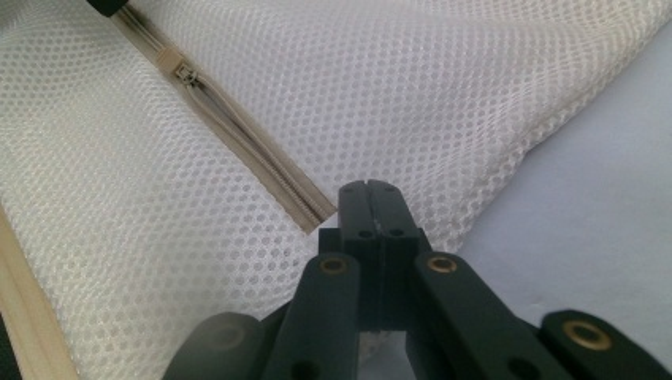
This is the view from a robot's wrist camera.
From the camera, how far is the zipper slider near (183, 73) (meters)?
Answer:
Approximately 0.156 meters
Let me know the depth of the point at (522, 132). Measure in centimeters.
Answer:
Approximately 10.1 centimeters
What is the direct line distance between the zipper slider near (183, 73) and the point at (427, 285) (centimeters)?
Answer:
Approximately 14.6 centimeters
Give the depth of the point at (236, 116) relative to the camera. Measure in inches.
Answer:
Approximately 5.3 inches
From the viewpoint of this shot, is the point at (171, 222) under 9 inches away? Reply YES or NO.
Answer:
YES
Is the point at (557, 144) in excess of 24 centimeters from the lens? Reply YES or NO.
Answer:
NO
